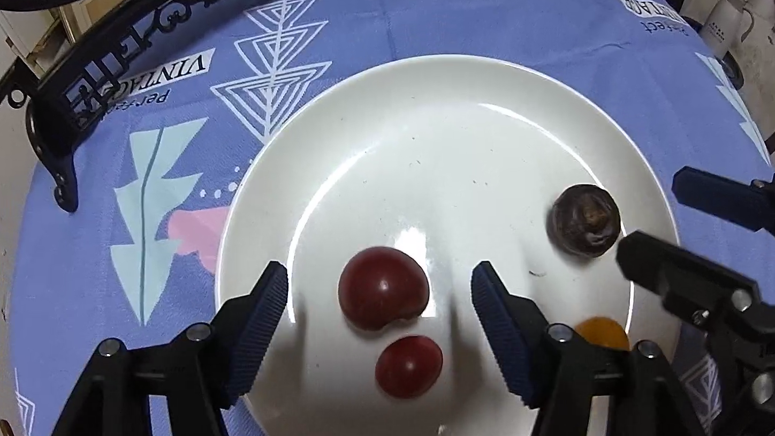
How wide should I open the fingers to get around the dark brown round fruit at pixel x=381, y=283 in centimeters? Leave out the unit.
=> 3.9
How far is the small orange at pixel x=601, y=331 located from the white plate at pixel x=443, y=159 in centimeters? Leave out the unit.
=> 13.0
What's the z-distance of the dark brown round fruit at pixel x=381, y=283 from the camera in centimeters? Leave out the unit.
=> 12.9
